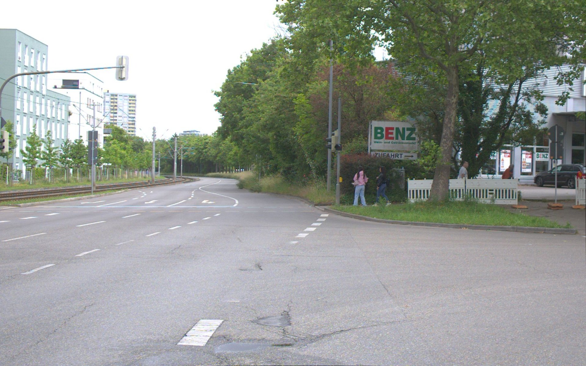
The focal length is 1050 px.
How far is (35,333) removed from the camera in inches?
373

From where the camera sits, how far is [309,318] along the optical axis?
10.7m

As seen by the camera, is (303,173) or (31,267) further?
(303,173)

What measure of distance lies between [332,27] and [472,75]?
9291 millimetres

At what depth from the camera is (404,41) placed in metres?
36.7

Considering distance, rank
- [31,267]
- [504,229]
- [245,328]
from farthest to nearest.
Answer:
[504,229], [31,267], [245,328]

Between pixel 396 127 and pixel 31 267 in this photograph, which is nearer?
pixel 31 267

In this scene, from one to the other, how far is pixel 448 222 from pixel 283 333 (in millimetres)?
20546

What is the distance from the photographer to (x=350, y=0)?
33.1 metres

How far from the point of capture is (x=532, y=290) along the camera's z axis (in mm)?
13388

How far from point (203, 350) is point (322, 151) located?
4475cm

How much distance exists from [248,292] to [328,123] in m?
41.3

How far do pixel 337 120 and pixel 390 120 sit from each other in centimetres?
434

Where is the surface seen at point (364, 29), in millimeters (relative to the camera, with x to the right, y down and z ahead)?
(2694, -5455, 38274)

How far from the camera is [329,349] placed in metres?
8.86

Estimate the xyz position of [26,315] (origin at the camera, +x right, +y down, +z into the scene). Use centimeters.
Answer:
(-275, 140, 1087)

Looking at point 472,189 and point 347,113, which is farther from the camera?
point 347,113

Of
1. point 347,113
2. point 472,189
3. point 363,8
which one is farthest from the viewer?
point 347,113

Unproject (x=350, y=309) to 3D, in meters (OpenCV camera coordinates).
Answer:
(0.65, 1.41, 11.44)

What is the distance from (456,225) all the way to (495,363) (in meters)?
20.8

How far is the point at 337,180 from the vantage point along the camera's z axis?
47792mm

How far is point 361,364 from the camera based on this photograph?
8.15 m

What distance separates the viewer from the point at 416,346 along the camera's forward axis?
29.7 ft
